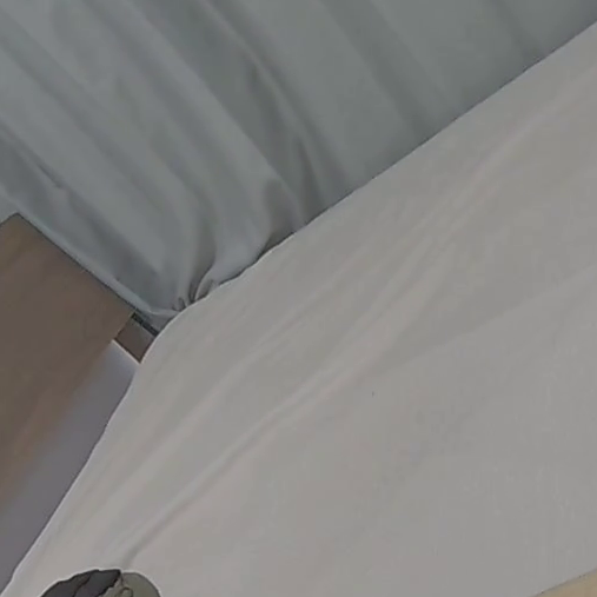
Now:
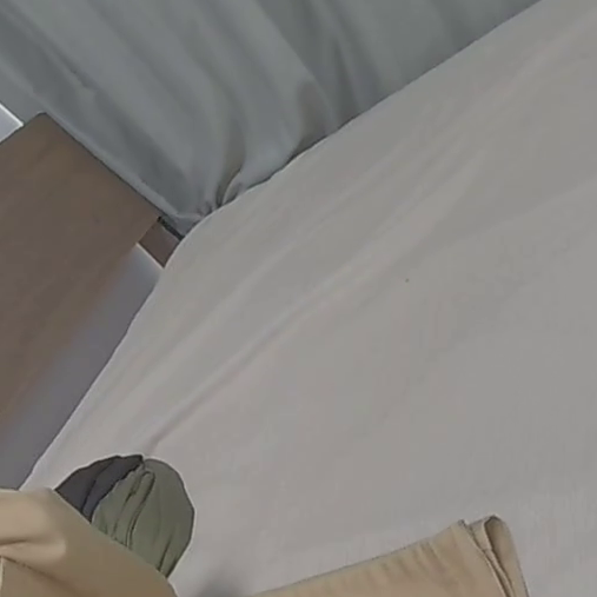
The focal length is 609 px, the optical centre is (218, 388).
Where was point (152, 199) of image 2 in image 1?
[126, 297]
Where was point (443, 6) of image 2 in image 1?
[402, 102]
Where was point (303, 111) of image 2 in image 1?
[270, 208]
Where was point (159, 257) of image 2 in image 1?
[134, 352]
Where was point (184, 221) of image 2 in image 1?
[158, 318]
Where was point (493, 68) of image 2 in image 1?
[452, 166]
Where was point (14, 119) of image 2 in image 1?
out of view
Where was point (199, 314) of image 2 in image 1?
[174, 418]
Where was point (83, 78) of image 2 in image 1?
[56, 179]
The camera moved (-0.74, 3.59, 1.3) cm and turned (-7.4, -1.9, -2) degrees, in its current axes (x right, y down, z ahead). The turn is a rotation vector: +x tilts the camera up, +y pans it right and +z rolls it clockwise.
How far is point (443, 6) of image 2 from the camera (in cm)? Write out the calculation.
Match in image 1: (402, 102)
Lens distortion: too large to triangulate
Depth by eye: about 94.8 cm
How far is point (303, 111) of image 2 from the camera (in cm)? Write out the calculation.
Match in image 1: (270, 208)
Lens distortion: too large to triangulate
Depth by eye: about 116.5 cm
